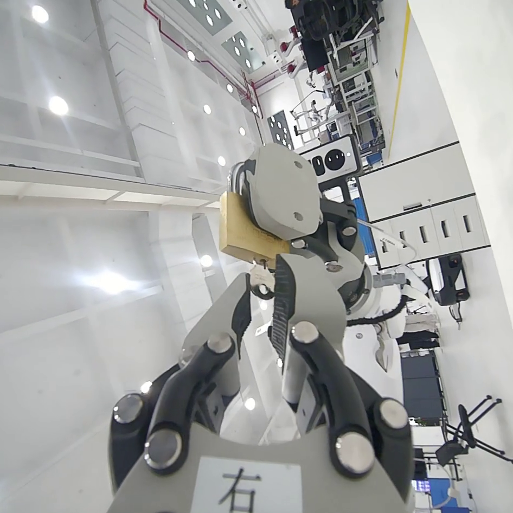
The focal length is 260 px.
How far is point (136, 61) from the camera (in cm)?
403.1
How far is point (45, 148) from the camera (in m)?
3.077
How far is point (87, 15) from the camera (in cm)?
375.3
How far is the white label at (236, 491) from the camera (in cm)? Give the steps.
True span ≈ 2.1 cm
Endpoints: (195, 488), (302, 498)
Span in the image = √((302 − 195)² + (498 − 488)²) = 107 px
Depth = focal length × true span / span in the image = 260 × 2.1 / 107 = 5.1 cm
